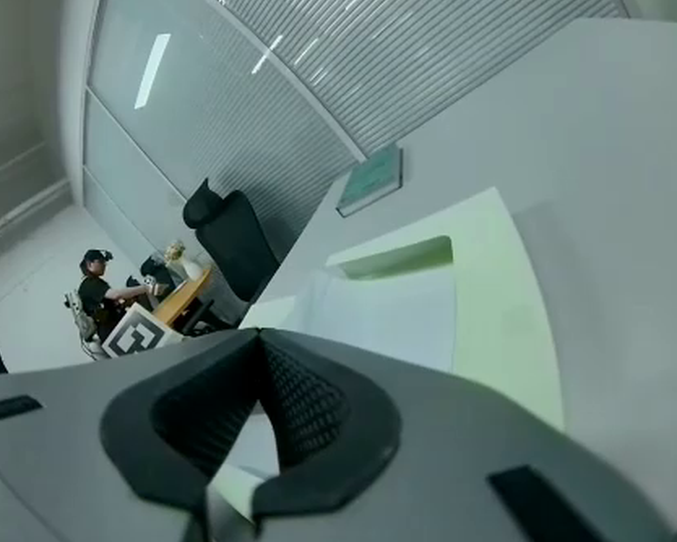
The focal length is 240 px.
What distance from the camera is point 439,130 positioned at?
1.911 feet

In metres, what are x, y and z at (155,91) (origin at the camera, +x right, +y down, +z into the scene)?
(-0.931, -0.930, 0.817)

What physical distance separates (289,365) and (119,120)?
1962 mm

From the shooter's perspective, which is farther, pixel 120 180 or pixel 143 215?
pixel 143 215

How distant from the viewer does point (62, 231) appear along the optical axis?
2.033 meters

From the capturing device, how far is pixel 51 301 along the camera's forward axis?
1.886m

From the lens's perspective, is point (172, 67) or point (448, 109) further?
point (172, 67)

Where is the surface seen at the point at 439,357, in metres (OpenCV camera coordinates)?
(0.091, 0.079, 0.227)

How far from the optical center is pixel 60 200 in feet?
6.504

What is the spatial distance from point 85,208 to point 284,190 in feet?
11.585

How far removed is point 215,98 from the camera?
2.660 ft

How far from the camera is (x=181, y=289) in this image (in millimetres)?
1565

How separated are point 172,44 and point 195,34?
0.532 feet

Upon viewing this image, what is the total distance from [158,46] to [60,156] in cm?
261.3

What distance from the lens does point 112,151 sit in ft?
4.028

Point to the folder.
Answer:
(502, 289)

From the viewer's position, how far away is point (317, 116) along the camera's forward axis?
803mm

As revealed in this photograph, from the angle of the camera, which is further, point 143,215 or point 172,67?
point 143,215
